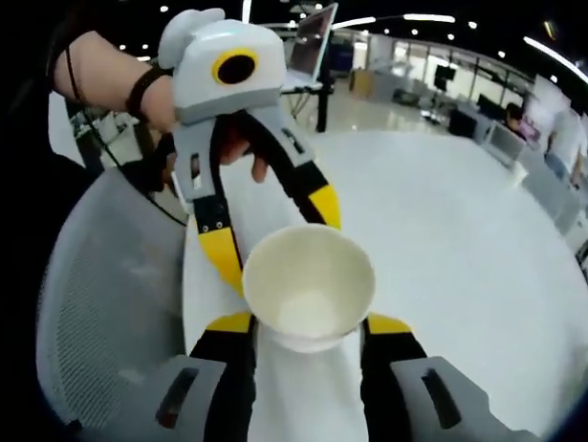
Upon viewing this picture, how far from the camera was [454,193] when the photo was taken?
1.201 feet

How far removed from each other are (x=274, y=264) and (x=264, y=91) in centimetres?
11.9

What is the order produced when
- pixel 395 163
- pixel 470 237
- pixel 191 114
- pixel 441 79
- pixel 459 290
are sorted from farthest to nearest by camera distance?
pixel 441 79
pixel 395 163
pixel 470 237
pixel 459 290
pixel 191 114

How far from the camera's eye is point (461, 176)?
42.3 cm

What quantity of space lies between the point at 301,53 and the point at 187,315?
2.348 feet

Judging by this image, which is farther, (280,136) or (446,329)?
(446,329)

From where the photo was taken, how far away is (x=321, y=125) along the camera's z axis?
68.8cm

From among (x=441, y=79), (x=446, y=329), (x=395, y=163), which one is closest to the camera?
(x=446, y=329)

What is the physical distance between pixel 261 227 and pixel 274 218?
27 millimetres

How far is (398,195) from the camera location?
356 millimetres

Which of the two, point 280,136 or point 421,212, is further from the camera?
point 421,212

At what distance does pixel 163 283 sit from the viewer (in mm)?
227

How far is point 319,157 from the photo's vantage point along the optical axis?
1.505ft

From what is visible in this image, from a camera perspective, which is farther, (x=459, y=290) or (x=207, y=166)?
(x=459, y=290)

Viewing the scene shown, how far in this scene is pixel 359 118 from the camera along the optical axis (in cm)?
315.9

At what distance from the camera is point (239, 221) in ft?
1.05

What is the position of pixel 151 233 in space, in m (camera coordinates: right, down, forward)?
(-0.205, 0.017, 0.239)

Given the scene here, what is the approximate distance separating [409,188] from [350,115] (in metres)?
3.50

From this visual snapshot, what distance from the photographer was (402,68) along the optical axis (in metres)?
3.19

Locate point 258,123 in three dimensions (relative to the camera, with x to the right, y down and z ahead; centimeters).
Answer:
(-2.7, -7.2, 13.7)

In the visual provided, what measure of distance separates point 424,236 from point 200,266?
1.148 ft

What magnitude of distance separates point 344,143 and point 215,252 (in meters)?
0.49

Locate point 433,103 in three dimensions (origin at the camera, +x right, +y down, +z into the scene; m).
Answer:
(3.154, -2.757, 3.283)
